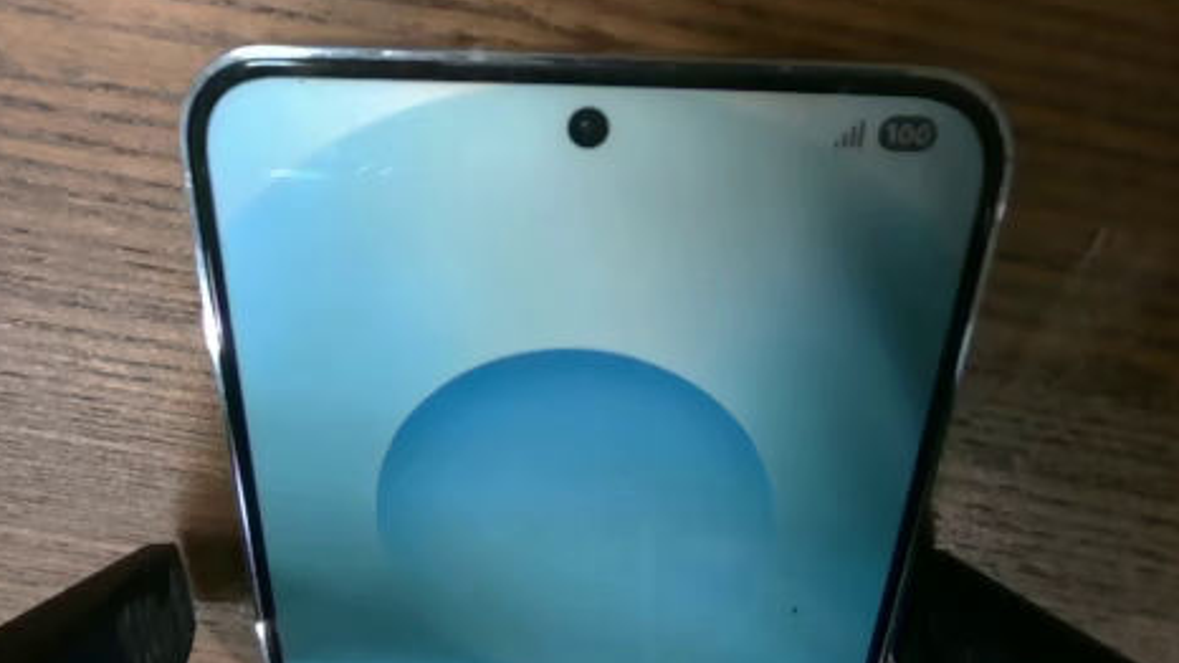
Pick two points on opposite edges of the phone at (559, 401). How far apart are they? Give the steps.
True span ≈ 7.5 cm
Opposite edges: (223, 401), (947, 401)
Span in pixels = 947 − 223 = 724 px
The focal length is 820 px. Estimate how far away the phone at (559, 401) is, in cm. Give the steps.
Distance = focal length × true span ÷ span in pixels = 820 × 7.5 ÷ 724 = 8.5 cm
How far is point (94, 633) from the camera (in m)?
0.076
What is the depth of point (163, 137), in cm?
7.9
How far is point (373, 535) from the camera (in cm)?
9.0
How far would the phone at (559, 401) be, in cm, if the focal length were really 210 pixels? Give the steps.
Distance = focal length × true span ÷ span in pixels = 210 × 7.5 ÷ 724 = 2.2 cm
